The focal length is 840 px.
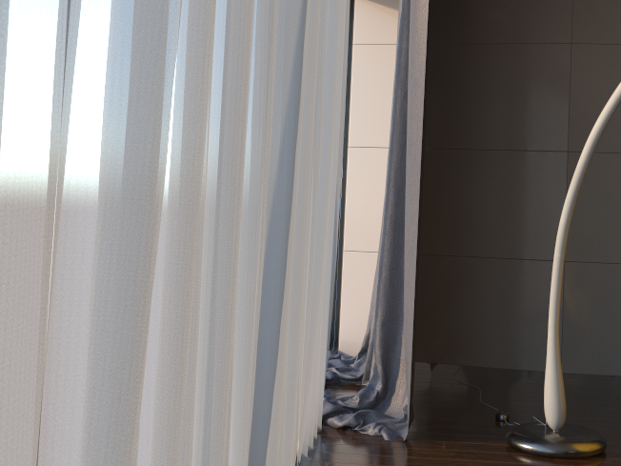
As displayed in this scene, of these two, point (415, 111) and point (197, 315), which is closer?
point (197, 315)

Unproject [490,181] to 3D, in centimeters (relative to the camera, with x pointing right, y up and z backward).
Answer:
(116, 33, -530)

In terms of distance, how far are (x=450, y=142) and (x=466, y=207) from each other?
1.44 ft

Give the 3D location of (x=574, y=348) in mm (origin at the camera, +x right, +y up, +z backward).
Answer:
(1645, -727, -5119)

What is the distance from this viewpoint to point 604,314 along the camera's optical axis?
5083 mm

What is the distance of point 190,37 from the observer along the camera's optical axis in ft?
3.60

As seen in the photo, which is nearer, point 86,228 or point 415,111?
point 86,228

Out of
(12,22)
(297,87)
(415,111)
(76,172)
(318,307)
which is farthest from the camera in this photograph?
(415,111)

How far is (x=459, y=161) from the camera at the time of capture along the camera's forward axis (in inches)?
211

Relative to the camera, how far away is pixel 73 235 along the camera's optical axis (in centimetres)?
84

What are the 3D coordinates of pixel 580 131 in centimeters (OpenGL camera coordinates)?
(170, 64, -511)

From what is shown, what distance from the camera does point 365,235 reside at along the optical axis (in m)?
5.59

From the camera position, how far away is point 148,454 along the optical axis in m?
1.07

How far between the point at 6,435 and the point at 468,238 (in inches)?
190

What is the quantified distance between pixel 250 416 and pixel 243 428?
25 mm

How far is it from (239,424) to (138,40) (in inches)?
37.3

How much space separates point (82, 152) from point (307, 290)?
1.90 m

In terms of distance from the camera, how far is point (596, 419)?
3863 mm

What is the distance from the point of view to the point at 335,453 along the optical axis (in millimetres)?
3266

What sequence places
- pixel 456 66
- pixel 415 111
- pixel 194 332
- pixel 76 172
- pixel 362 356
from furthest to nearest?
pixel 456 66, pixel 362 356, pixel 415 111, pixel 194 332, pixel 76 172

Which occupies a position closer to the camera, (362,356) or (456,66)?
(362,356)

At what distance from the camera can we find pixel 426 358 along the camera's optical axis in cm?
544

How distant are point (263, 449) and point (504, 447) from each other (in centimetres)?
172
